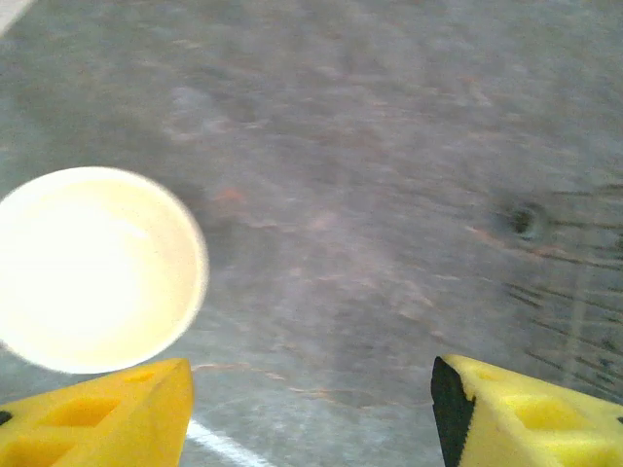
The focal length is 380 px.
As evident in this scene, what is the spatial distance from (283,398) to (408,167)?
0.22 metres

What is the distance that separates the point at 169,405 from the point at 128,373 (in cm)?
1.1

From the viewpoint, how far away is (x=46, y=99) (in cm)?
24.7

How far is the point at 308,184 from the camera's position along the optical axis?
30.6cm

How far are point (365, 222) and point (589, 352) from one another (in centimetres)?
31.4

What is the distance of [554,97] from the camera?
374mm

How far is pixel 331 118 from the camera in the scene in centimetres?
30.7

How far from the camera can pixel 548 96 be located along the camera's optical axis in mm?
372

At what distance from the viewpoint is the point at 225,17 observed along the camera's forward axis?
27.6 centimetres

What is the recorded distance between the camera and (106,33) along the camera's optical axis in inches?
10.00

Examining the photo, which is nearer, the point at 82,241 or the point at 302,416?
the point at 82,241

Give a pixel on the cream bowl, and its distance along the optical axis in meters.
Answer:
[97,268], 0.249 meters

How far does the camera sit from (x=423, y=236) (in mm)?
342

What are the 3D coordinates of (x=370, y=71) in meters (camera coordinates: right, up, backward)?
(0.052, 0.134, -0.313)

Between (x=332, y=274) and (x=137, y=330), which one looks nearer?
(x=137, y=330)

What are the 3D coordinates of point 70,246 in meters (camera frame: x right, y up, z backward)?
(-0.149, -0.008, -0.239)

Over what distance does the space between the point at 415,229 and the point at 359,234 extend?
5.4cm

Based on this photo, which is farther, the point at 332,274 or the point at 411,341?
the point at 411,341
